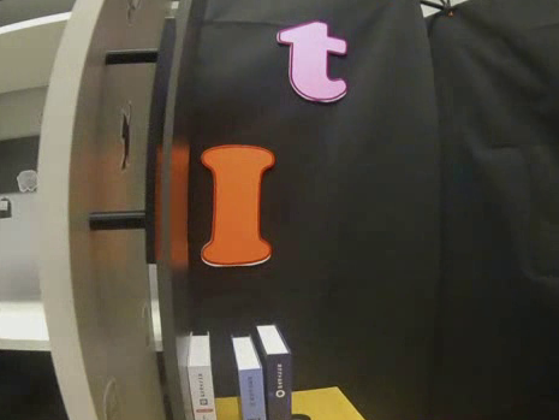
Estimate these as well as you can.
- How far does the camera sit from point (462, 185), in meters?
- 1.011 m
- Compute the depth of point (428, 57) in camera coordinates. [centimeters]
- 107.5 cm
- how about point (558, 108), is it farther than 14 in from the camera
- yep
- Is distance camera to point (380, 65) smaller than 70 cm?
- nope
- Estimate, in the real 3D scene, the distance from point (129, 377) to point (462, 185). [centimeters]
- 102.2 cm
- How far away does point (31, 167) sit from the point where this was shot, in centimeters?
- 65.7 cm
